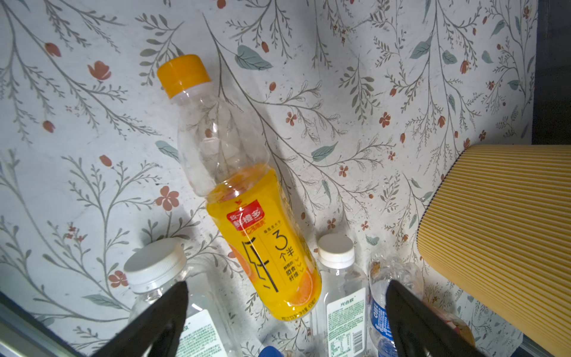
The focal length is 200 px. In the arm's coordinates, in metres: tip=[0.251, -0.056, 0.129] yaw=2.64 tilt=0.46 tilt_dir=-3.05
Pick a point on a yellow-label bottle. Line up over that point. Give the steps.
Yellow-label bottle: pixel (219, 172)
Spot straight below the gripper: (253, 236)
Gap right in the image ≈ -0.020 m
Gap up in the image ≈ 0.043 m
Image right, in the arm's axes = (cos(yaw), sin(yaw)) = (cos(2.64), sin(2.64)) = (-0.877, 0.481)
Image up, in the arm's axes = (-sin(yaw), cos(yaw)) = (-0.481, -0.877)
Move = gap right × image right + gap up × image up = -0.020 × (-0.877, 0.481) + 0.043 × (-0.481, -0.877) = (-0.003, -0.047) m
Goal = tip + move = (0.251, -0.056) + (-0.003, -0.047) = (0.248, -0.103) m
Distance to move = √((-0.003)² + (-0.047)²) = 0.047 m
Lined up before moving (within 0.02 m)? 0.047 ≥ 0.02, so no
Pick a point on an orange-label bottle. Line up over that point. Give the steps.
Orange-label bottle: pixel (252, 218)
Spot straight below the gripper: (253, 236)
Gap right in the image ≈ -0.001 m
Gap up in the image ≈ 0.013 m
Image right, in the arm's axes = (cos(yaw), sin(yaw)) = (cos(2.64), sin(2.64)) = (-0.877, 0.481)
Image up, in the arm's axes = (-sin(yaw), cos(yaw)) = (-0.481, -0.877)
Move = gap right × image right + gap up × image up = -0.001 × (-0.877, 0.481) + 0.013 × (-0.481, -0.877) = (-0.005, -0.012) m
Goal = tip + move = (0.251, -0.056) + (-0.005, -0.012) = (0.246, -0.068) m
Distance to move = √((-0.005)² + (-0.012)²) = 0.013 m
Lined up before moving (within 0.02 m)? 0.013 < 0.02, so yes
